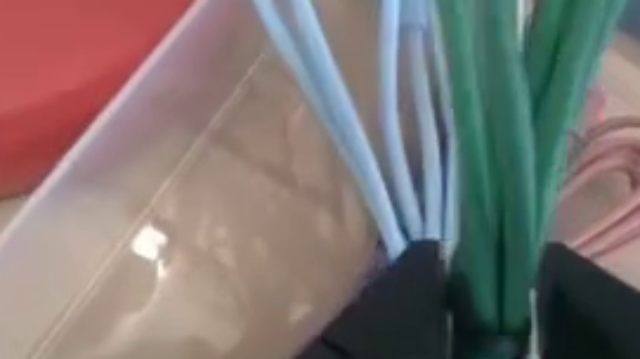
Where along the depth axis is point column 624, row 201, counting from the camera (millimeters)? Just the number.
184

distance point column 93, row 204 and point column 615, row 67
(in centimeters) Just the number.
13.7

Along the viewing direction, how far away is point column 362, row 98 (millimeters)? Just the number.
179

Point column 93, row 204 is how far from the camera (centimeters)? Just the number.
16.4

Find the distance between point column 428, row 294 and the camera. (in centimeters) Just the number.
8.7

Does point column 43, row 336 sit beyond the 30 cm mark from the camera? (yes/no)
no

